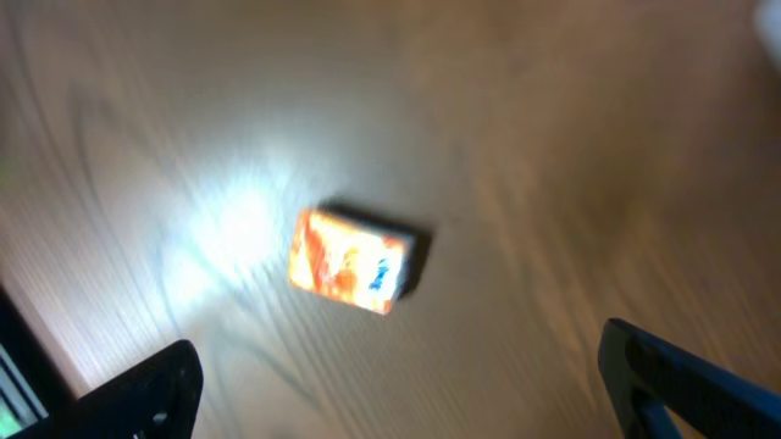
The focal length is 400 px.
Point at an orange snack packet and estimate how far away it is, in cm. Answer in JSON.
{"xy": [348, 257], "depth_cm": 25.4}
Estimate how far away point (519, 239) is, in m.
0.261
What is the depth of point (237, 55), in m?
0.272
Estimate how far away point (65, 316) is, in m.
0.336
